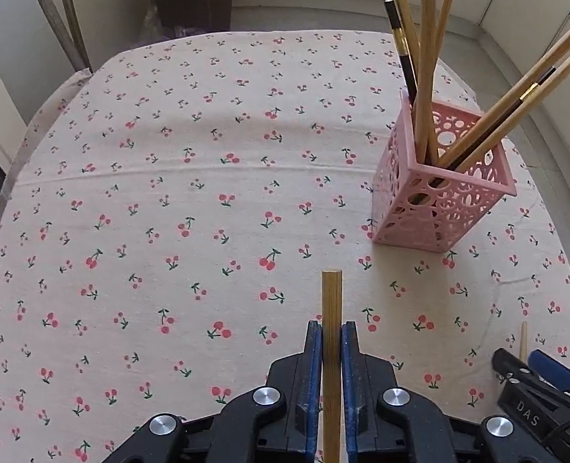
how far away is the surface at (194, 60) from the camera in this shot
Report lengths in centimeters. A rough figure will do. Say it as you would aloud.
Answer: thirty-seven centimetres
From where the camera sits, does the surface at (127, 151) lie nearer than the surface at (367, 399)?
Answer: no
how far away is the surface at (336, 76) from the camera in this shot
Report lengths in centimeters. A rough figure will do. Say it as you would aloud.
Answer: thirty-six centimetres
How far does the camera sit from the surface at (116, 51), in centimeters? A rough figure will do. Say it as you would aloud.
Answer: seventy-two centimetres
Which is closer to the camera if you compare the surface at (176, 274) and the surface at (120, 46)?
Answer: the surface at (176, 274)
